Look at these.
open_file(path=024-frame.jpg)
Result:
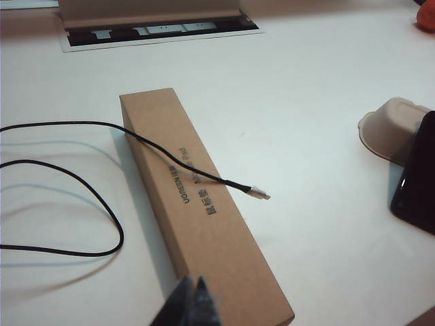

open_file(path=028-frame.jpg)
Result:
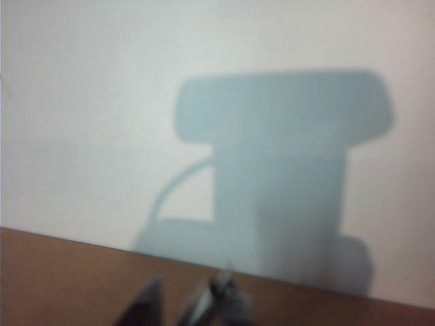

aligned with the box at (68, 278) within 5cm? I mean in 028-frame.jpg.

No.

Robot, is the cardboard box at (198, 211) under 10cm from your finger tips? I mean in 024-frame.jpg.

No.

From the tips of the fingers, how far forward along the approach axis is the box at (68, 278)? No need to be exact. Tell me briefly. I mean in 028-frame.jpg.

4cm from the fingertips.

